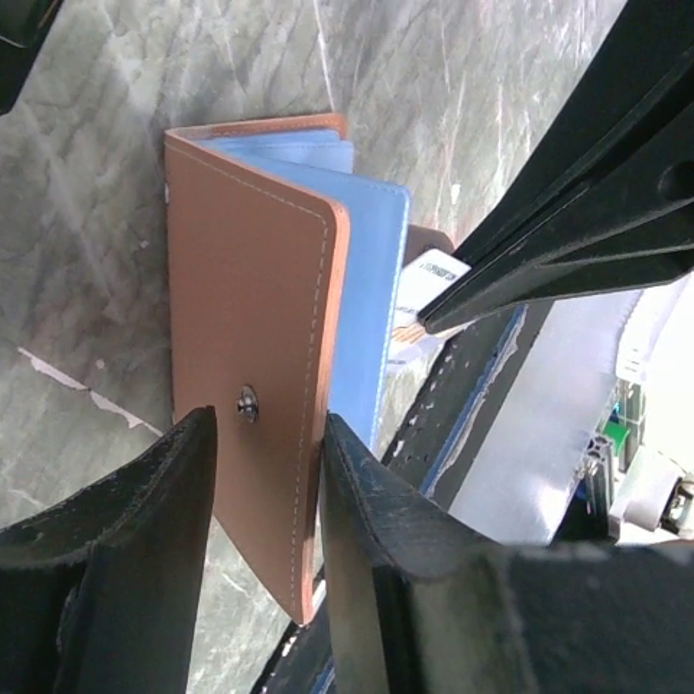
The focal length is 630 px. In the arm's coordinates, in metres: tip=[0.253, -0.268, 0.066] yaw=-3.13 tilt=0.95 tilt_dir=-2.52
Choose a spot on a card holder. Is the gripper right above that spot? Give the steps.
Card holder: at (286, 227)
Spot straight below the gripper: (266, 424)
Offset right in the picture ≈ -0.001 m
Offset up in the picture ≈ 0.048 m
Picture right, in the arm's axes = (cos(yaw), sin(yaw)) = (cos(-3.13), sin(-3.13)) = (-1.000, -0.012)
Picture up, in the arm's axes = (-sin(yaw), cos(yaw)) = (0.012, -1.000)
Move = offset right * picture right + offset up * picture up = -0.001 * (-1.000, -0.012) + 0.048 * (0.012, -1.000) = (0.002, -0.048) m
New position = tip + move = (0.253, -0.268) + (0.002, -0.048) = (0.255, -0.316) m
Distance to move = sqrt(0.002^2 + (-0.048)^2) = 0.048 m
Lined up (within 0.02 m)? 0.048 >= 0.02, so no
